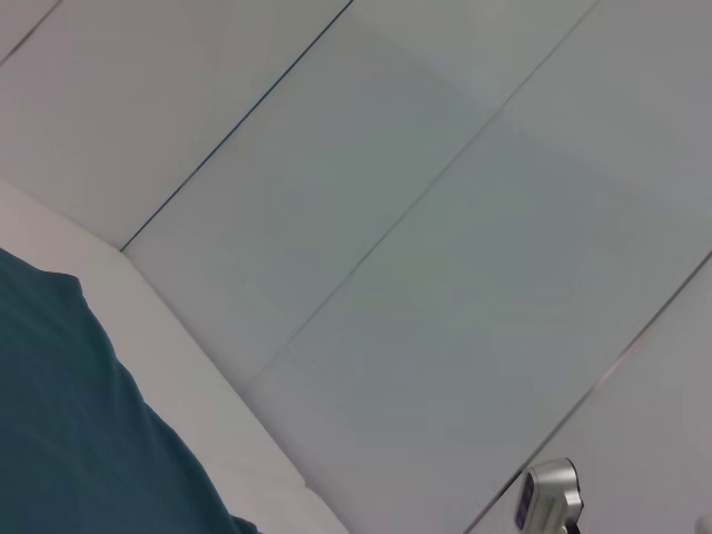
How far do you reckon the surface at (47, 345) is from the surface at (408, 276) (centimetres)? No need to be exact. 54 cm
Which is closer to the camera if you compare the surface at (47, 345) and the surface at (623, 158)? That would be the surface at (47, 345).
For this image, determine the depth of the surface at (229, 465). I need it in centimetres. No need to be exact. Maybe 74 cm.
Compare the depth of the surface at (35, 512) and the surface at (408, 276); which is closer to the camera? The surface at (35, 512) is in front.
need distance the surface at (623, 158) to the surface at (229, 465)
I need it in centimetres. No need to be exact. Best guess: 66 cm.
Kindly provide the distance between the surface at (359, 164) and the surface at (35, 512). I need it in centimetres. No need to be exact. That's roughly 80 cm.
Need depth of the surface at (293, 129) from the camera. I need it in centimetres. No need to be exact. Its depth is about 118 cm.
